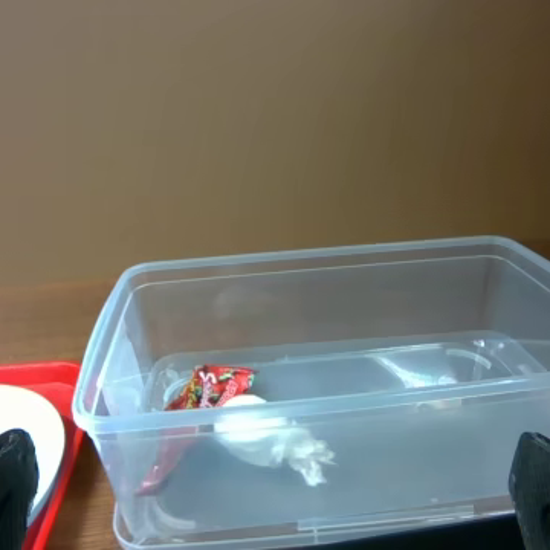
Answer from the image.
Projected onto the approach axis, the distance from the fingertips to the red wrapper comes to 247 millimetres.
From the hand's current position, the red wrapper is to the left.
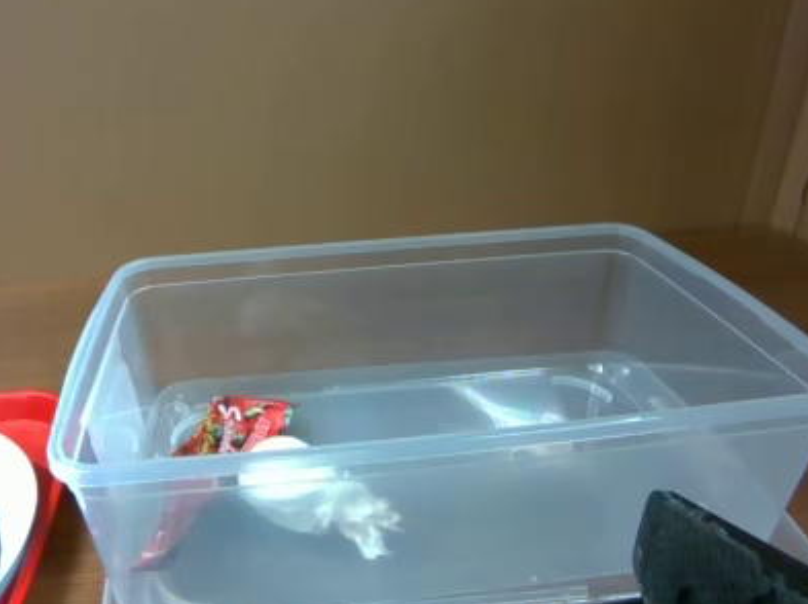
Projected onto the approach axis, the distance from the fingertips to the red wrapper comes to 247 millimetres.
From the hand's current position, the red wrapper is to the left.
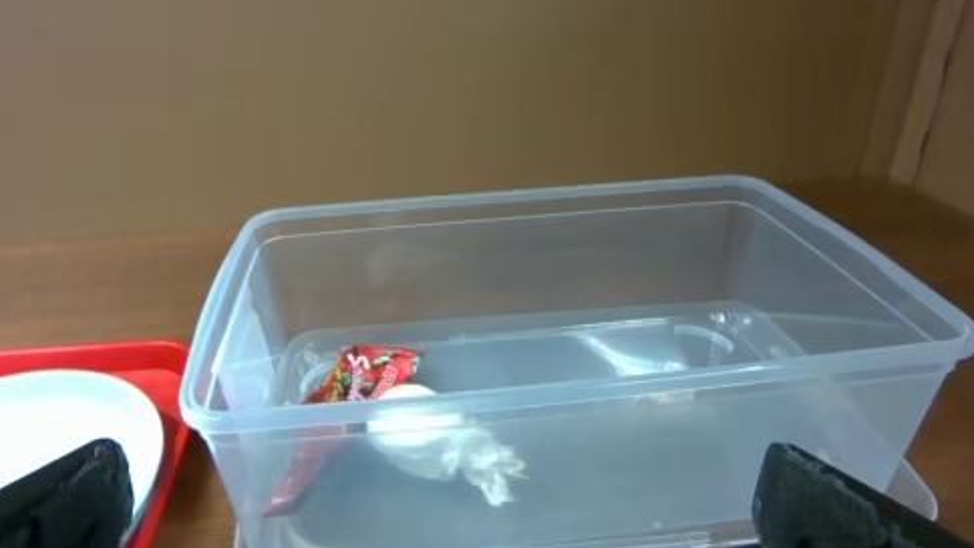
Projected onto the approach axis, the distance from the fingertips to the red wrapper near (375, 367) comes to 249 millimetres.
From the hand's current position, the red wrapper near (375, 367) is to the left.
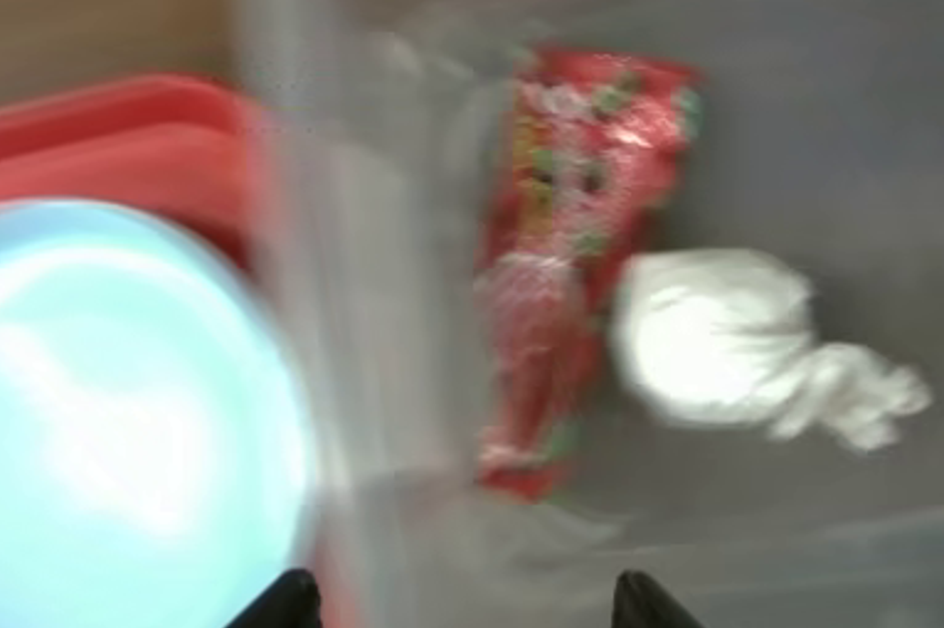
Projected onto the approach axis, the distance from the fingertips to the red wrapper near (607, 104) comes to 166 millimetres.
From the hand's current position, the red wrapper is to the right.
